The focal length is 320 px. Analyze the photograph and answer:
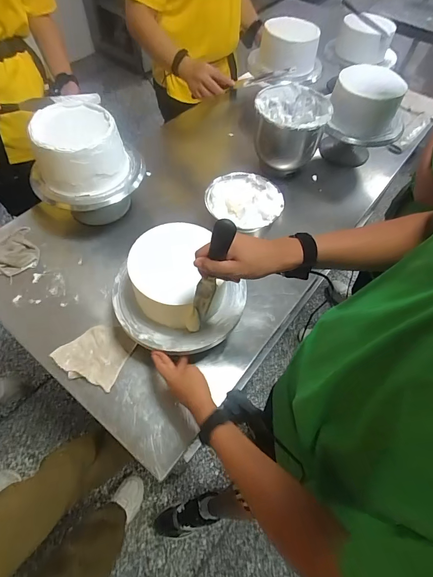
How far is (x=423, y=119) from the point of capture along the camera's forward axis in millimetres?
1271

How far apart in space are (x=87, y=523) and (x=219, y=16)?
1.813 meters

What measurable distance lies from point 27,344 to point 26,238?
0.998ft

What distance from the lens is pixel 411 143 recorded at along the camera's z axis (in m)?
1.192

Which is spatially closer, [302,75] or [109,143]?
[109,143]

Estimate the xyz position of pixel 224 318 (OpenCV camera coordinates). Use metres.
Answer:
(0.018, 0.063, 0.697)

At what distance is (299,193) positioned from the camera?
41.76 inches

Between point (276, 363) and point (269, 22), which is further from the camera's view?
point (276, 363)

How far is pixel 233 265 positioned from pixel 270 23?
1052 mm

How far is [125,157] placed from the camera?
32.85 inches

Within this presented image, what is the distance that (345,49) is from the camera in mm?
1272

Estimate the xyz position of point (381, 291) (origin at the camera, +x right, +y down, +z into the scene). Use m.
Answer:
(0.199, 0.004, 0.391)

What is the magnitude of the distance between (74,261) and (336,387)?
73.0cm

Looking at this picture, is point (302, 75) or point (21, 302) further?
point (302, 75)

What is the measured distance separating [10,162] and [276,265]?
0.905 metres

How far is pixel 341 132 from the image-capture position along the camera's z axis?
99.1cm

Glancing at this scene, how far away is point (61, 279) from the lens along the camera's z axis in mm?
834

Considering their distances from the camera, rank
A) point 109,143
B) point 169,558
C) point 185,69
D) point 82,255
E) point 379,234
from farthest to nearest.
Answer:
1. point 169,558
2. point 185,69
3. point 82,255
4. point 109,143
5. point 379,234

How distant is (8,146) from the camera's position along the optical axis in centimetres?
92.1

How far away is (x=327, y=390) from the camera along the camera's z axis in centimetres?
39.5

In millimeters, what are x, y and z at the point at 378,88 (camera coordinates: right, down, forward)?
(461, -570, 921)

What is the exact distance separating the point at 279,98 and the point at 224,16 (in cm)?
45.8

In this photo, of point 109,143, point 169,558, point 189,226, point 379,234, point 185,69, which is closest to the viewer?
point 379,234
